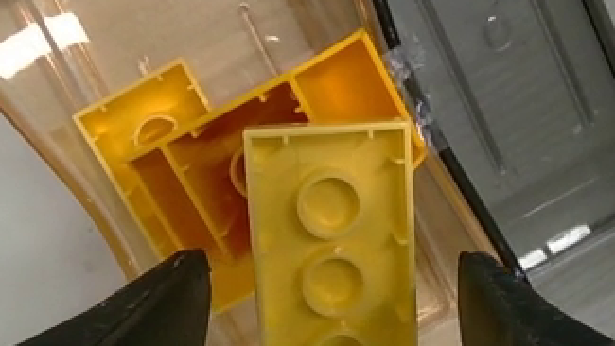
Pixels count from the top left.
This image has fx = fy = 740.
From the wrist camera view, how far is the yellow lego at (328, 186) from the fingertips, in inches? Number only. 0.7
